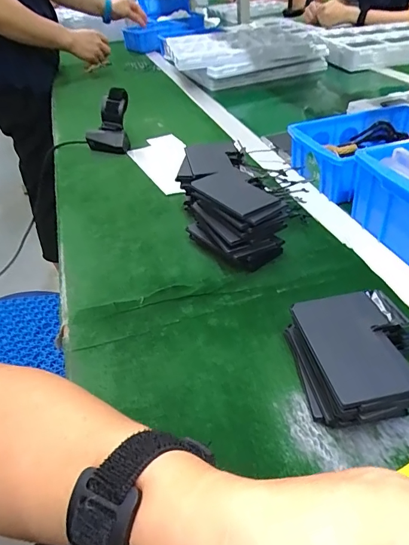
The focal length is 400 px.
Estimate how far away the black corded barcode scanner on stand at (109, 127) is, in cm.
67.9
